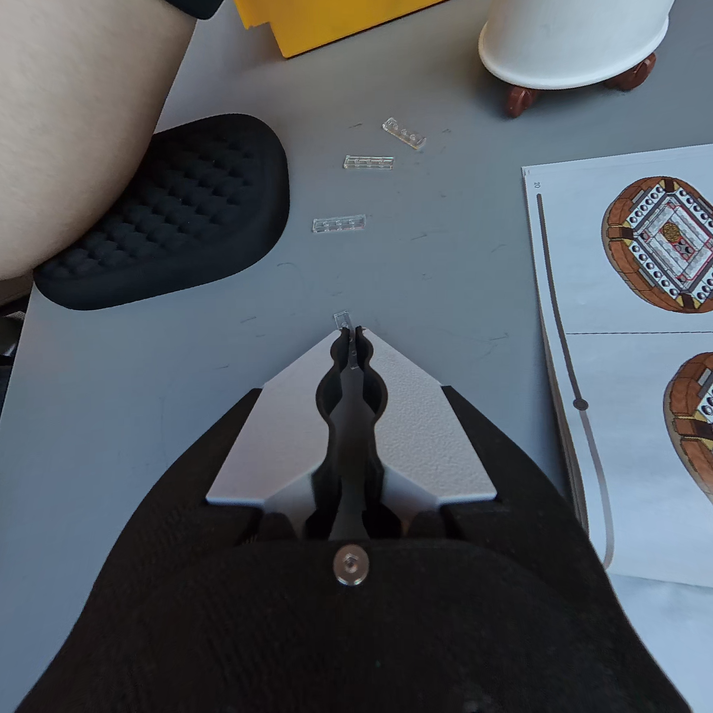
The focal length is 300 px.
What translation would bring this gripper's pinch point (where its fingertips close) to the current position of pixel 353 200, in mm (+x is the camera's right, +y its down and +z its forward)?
(0, -84, 33)

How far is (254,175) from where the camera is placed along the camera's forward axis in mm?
184

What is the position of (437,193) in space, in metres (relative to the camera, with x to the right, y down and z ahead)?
(0.047, -0.095, 0.175)

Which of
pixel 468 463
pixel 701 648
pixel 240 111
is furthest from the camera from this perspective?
pixel 240 111

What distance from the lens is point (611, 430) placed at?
111mm

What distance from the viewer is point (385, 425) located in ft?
0.269

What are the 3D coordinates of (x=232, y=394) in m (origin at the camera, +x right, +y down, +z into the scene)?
(-0.067, 0.021, 0.162)

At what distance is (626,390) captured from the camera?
0.117 metres

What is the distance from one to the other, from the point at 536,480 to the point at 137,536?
8.4 cm

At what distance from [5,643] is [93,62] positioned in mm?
271

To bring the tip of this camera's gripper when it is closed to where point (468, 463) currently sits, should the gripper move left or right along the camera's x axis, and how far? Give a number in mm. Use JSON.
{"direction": "right", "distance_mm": 28}

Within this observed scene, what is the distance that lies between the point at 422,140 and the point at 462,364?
147 millimetres

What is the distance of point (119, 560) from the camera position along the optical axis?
54mm

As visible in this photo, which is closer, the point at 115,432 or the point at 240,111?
the point at 115,432

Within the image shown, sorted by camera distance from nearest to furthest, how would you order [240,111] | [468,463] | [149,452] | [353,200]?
[468,463]
[149,452]
[353,200]
[240,111]

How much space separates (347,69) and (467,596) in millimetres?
310

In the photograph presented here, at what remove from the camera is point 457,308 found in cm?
15.2

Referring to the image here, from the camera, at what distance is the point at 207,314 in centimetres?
18.2

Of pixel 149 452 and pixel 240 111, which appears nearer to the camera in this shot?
pixel 149 452

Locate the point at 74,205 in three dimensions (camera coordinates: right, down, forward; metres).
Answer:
(-0.160, -0.085, 0.169)

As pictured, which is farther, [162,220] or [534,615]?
[162,220]

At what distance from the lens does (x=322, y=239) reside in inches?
7.15

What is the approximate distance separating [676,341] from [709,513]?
65 mm

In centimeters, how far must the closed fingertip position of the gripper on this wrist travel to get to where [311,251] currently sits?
6.3

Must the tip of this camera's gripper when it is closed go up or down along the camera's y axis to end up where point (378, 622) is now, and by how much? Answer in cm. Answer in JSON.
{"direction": "down", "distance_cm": 5.2}

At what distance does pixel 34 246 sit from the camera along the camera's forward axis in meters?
0.178
